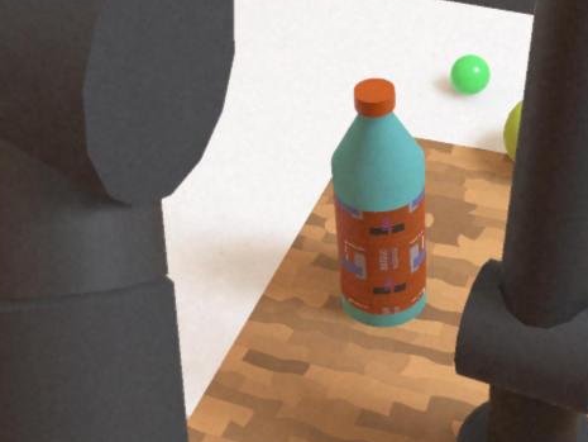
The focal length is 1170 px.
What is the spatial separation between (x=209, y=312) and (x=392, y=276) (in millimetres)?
166

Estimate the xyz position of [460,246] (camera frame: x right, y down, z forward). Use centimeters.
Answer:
(14.4, 2.2, 101.1)

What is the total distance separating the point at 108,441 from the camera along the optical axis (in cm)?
31.8

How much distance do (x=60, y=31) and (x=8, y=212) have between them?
0.176 feet

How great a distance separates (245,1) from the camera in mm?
1340

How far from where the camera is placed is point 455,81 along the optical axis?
1.154 meters

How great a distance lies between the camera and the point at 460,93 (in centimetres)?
116.6

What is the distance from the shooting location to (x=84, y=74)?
0.288 metres

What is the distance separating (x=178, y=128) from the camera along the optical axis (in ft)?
1.102

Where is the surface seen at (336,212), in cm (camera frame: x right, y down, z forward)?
(3.3, -0.7, 89.6)

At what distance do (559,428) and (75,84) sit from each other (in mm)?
540

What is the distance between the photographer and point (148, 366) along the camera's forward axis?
326 millimetres

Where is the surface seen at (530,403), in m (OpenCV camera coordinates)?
(0.148, 0.114, 0.733)

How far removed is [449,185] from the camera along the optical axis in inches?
42.21

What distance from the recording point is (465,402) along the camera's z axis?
34.84 inches
